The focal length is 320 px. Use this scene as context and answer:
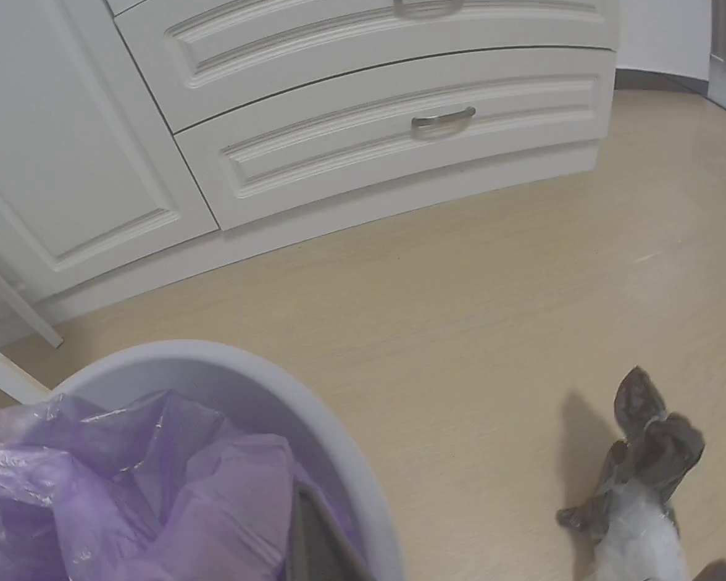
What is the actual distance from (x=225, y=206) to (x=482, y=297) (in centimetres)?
41.3

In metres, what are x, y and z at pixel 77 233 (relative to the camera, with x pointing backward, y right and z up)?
(-0.409, -0.483, 0.115)

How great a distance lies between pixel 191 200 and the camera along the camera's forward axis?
0.457 m

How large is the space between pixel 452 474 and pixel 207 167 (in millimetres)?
509

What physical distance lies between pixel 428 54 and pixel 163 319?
0.604 m

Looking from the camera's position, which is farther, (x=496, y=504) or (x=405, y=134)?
(x=405, y=134)

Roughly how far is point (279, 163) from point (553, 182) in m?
0.549

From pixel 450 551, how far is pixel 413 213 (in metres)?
0.520

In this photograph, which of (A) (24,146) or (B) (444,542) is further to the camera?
(A) (24,146)

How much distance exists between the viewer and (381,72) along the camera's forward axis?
16.46 inches

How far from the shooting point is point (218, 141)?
411 millimetres

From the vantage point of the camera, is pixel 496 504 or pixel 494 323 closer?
pixel 496 504

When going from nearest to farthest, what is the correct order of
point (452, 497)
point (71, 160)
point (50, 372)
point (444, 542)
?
point (444, 542) → point (452, 497) → point (71, 160) → point (50, 372)

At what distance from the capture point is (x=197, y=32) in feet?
1.004

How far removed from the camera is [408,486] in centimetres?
29.3

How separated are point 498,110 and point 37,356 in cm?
103.9

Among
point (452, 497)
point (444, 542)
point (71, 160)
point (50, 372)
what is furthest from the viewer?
point (50, 372)

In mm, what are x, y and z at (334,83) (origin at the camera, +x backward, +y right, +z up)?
(-411, -25, 287)

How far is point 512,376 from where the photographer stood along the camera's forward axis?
0.367 meters

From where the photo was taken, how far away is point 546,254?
0.499 meters

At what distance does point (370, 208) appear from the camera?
0.582 meters

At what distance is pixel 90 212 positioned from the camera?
0.399 metres

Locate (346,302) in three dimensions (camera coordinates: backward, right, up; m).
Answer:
(-0.474, -0.024, -0.017)
